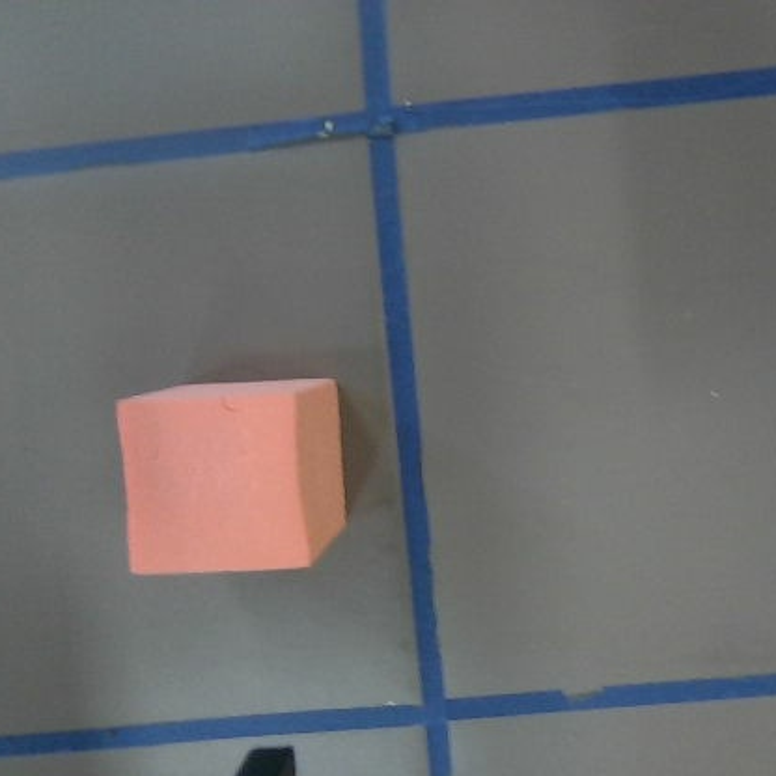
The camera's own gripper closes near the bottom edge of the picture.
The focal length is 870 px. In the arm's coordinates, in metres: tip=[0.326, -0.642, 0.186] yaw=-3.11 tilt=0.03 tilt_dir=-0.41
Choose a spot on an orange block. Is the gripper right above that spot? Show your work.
Orange block: pixel (232, 465)
Going straight down, the gripper lands at: (536, 548)
Offset right in the picture ≈ -0.102 m
Offset up in the picture ≈ 0.043 m
Picture right, in the arm's axes = (cos(yaw), sin(yaw)) = (cos(-3.11), sin(-3.11)) = (-1.000, -0.032)
Picture up, in the arm's axes = (-sin(yaw), cos(yaw)) = (0.032, -1.000)
Move = offset right · picture right + offset up · picture up = -0.102 · (-1.000, -0.032) + 0.043 · (0.032, -1.000) = (0.103, -0.040) m
New position = tip + move = (0.326, -0.642) + (0.103, -0.040) = (0.429, -0.682) m
Distance to move = √(0.103² + (-0.040)²) = 0.110 m
Lined up (within 0.02 m)? 0.110 ≥ 0.02, so no
